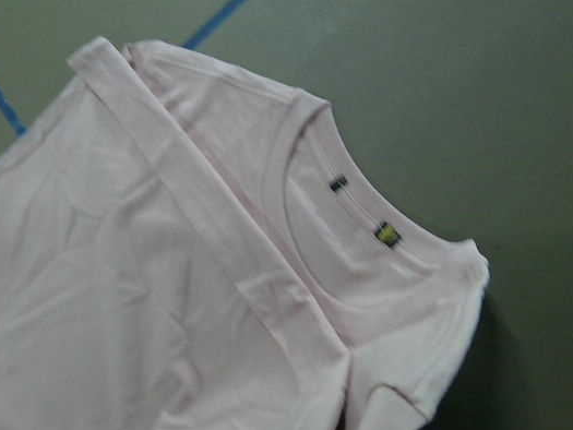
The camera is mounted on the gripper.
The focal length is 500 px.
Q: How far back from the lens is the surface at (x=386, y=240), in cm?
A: 34.2 centimeters
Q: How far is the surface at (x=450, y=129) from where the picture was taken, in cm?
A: 34.2 centimeters
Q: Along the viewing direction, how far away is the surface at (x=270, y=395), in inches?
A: 13.6 inches
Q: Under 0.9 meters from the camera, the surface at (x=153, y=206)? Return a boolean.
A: true
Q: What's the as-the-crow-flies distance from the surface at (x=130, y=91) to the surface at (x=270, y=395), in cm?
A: 26.1 centimeters
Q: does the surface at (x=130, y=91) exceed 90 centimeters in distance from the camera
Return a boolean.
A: false
